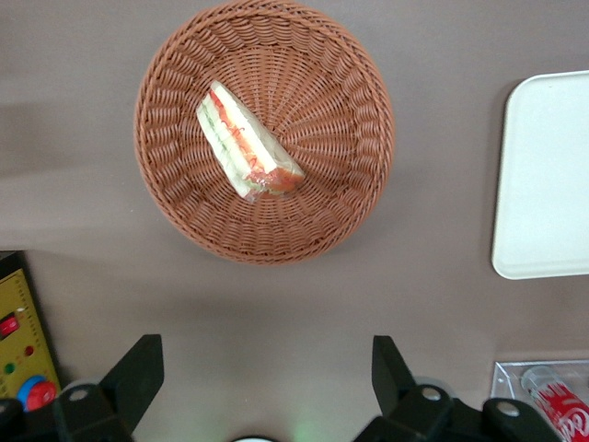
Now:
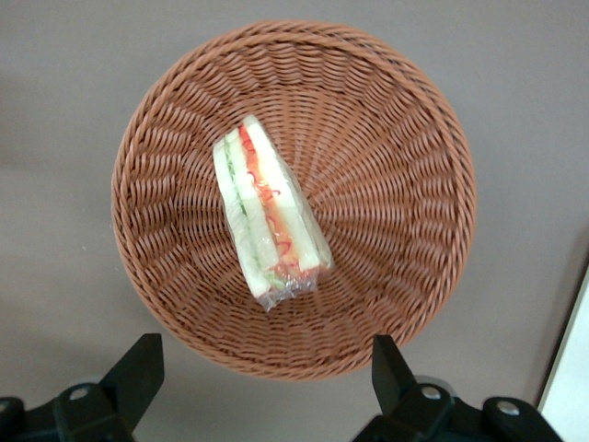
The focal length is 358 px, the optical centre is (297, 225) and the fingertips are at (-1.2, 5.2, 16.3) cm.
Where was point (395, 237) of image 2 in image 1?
[345, 142]
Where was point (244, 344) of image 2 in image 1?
[257, 246]
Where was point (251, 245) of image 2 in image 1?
[233, 167]
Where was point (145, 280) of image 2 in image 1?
[178, 216]
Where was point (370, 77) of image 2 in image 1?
[290, 28]
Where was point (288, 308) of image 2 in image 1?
[283, 215]
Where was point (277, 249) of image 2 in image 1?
[249, 164]
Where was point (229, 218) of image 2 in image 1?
[217, 155]
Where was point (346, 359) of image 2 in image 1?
[329, 237]
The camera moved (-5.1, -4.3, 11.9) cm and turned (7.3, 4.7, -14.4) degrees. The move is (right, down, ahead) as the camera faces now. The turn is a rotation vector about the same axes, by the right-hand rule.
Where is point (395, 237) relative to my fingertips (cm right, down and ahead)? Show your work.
In image 1: (345, 142)
Lens distortion: small
Corrected for the turn = (345, 142) rotated by (-7.3, -4.7, 14.4) degrees = (328, 199)
Disparity in x = 328 − 395 = -67 px
Pixels from centre = 328 − 297 = 31 px
Depth = (focal length × move right − pixels from centre × move ahead) ÷ disparity = (358 × (-5.1) − 31 × 11.9) ÷ (-67) = (-1825.8 − 368.9) ÷ (-67) = -2194.7 ÷ (-67) = 32.8 cm
Right of the camera = (x − centre x) × depth ÷ focal length = (395 − 297) × 32.8 ÷ 358 = 9.0 cm
Down from the camera = (y − centre y) × depth ÷ focal length = (237 − 225) × 32.8 ÷ 358 = 1.1 cm
Offset = (right, down, depth) − fingertips = (9.0, 1.1, 32.8) − (-1.2, 5.2, 16.3) = (10.2, -4.1, 16.5) cm
Is that point where the fingertips would close? no
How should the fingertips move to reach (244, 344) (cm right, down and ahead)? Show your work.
In image 1: (257, 246)
Lens distortion: small
Corrected for the turn = (257, 246) rotated by (-7.3, -4.7, 14.4) degrees = (217, 278)
Disparity in y = 278 − 344 = -66 px
Pixels from centre = 278 − 225 = 53 px
Depth = (focal length × move down − pixels from centre × move ahead) ÷ disparity = (358 × (-4.3) − 53 × 11.9) ÷ (-66) = (-1539.4 − 630.7) ÷ (-66) = -2170.1 ÷ (-66) = 32.9 cm
Right of the camera = (x − centre x) × depth ÷ focal length = (244 − 297) × 32.9 ÷ 358 = -4.9 cm
Down from the camera = (y − centre y) × depth ÷ focal length = (344 − 225) × 32.9 ÷ 358 = 10.9 cm
Offset = (right, down, depth) − fingertips = (-4.9, 10.9, 32.9) − (-1.2, 5.2, 16.3) = (-3.7, 5.7, 16.6) cm
Is that point where the fingertips would close? no
